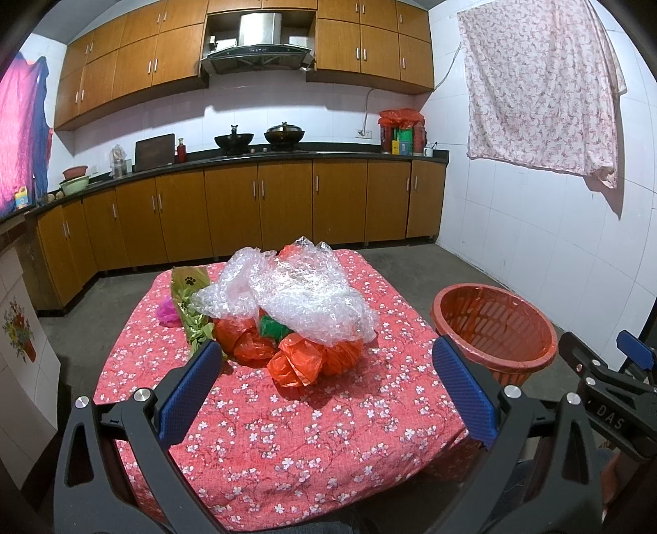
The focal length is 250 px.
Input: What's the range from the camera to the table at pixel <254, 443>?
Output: 20.6 cm.
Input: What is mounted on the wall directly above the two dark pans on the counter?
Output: A range hood is mounted on the wall above the two pans.
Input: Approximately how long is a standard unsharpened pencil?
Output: A standard unsharpened pencil is approximately 19 centimetres long.
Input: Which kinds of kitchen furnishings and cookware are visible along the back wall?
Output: Wooden cabinets, a dark countertop, a range hood and pans.
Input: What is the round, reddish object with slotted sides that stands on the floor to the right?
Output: It is a plastic basket.
